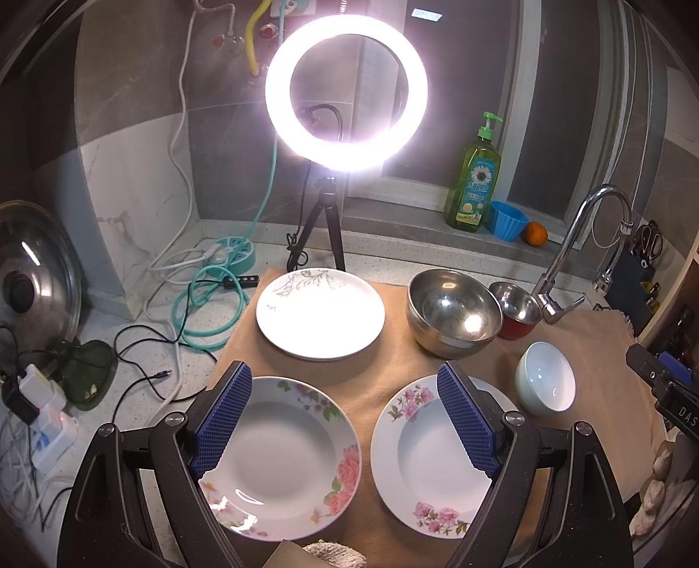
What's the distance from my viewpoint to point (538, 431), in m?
0.059 metres
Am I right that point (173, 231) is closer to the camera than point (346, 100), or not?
no
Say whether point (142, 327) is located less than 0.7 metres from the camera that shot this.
yes
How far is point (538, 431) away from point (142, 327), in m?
0.522 metres
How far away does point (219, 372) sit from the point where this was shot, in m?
0.296 metres
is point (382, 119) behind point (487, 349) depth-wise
yes
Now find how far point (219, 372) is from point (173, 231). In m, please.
0.368 metres
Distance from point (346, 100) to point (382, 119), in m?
0.137 metres
